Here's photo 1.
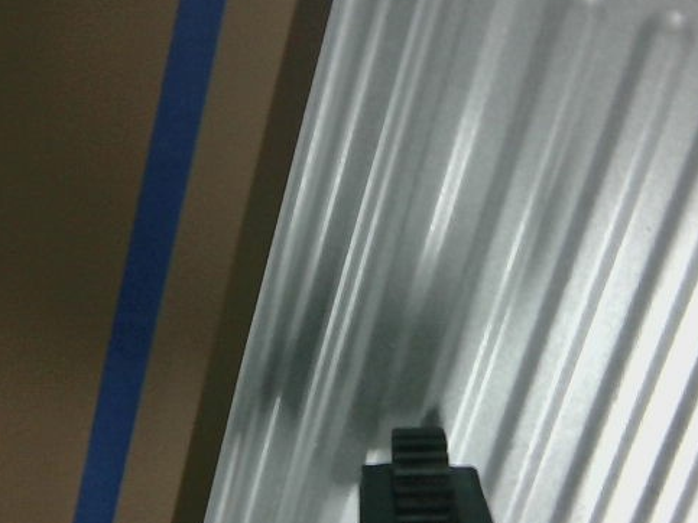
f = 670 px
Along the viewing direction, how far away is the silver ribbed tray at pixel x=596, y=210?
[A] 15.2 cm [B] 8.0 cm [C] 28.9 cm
[A] 15.2 cm
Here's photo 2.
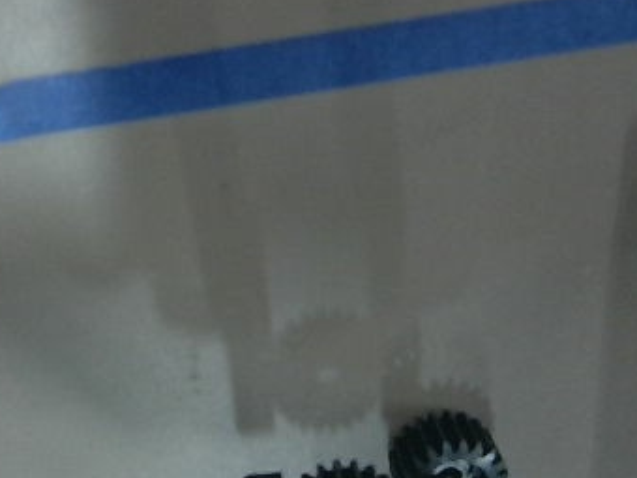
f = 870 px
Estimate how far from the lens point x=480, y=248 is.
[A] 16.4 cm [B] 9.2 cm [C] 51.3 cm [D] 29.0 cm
[A] 16.4 cm
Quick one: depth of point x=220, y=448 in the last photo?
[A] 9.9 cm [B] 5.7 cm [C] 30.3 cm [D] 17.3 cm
[D] 17.3 cm
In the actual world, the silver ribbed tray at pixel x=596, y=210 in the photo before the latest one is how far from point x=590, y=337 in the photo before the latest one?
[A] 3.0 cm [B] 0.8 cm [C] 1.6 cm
[A] 3.0 cm
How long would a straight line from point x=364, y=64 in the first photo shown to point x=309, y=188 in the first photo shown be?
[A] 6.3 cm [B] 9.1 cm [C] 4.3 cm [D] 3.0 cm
[D] 3.0 cm
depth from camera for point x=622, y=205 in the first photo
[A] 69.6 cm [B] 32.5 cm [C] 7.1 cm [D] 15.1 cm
[D] 15.1 cm
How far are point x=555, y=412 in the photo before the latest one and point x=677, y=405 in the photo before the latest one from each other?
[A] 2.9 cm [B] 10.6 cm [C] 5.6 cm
[A] 2.9 cm
